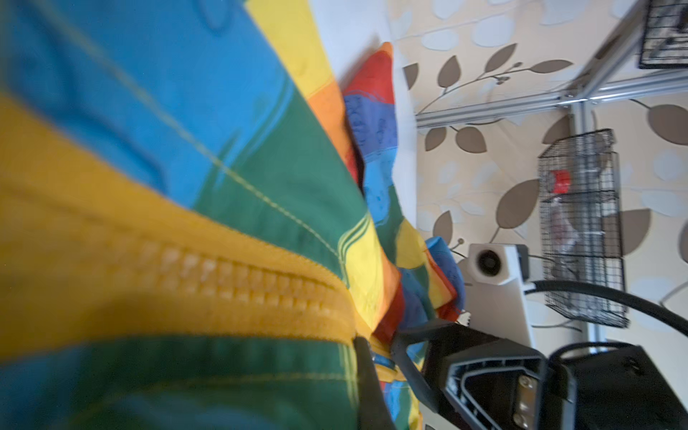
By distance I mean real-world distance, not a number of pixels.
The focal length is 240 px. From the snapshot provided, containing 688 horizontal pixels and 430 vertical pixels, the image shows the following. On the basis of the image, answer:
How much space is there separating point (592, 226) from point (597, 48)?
0.360m

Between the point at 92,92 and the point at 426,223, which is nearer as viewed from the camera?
the point at 92,92

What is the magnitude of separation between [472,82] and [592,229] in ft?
1.436

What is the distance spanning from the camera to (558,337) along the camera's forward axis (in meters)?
0.604

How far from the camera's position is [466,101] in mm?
683

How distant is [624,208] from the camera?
1.888 feet

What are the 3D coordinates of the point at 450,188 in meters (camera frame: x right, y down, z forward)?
(0.328, -0.077, 0.738)

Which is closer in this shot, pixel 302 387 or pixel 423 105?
pixel 302 387

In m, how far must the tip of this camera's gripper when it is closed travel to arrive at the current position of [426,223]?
0.711

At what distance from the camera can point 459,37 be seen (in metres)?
0.472

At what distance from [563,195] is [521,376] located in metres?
0.517

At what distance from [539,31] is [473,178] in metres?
0.344

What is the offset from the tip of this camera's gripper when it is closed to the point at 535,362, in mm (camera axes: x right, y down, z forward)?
(145, 53, 86)

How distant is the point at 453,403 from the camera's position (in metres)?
0.160

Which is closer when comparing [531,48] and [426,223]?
[531,48]

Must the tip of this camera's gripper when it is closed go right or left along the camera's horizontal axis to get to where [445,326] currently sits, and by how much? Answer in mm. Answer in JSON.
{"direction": "right", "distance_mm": 94}

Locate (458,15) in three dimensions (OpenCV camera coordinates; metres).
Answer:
(0.203, -0.334, 0.427)

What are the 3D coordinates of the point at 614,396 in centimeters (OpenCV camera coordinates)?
(22.1, 13.8, 19.6)

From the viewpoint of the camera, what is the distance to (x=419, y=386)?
0.625 feet

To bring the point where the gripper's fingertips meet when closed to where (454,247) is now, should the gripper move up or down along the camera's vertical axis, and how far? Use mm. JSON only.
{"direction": "down", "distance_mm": 38}

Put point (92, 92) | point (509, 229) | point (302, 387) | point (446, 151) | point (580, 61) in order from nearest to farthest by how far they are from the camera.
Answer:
point (92, 92), point (302, 387), point (580, 61), point (509, 229), point (446, 151)

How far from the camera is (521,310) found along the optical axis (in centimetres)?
21.1

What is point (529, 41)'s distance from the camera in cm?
47.8

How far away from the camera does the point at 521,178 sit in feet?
2.191

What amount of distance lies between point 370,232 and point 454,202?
657 mm

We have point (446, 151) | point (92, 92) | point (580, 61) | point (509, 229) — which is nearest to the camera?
point (92, 92)

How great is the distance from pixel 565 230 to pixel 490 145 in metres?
0.300
